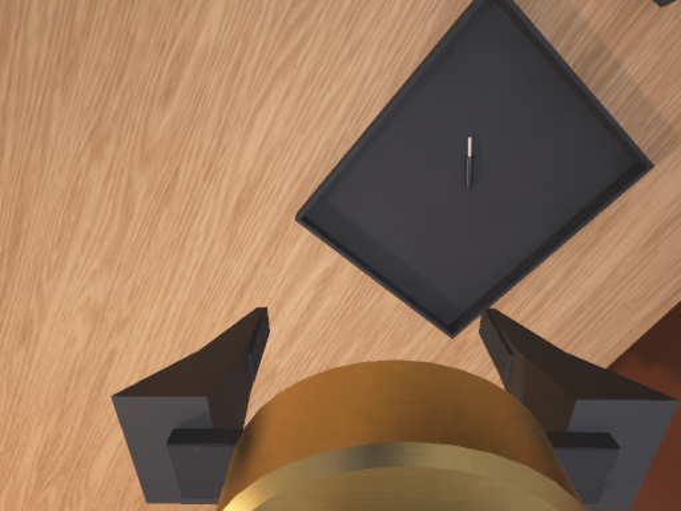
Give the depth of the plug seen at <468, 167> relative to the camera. Somewhere near 0.369m.
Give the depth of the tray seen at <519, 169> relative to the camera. Somewhere near 0.378m.
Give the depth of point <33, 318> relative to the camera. Somewhere near 0.451m.
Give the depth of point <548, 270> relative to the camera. Somewhere near 0.428m.
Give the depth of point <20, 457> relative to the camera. Somewhere near 0.549m.
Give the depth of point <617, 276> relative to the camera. Somewhere near 0.431m.
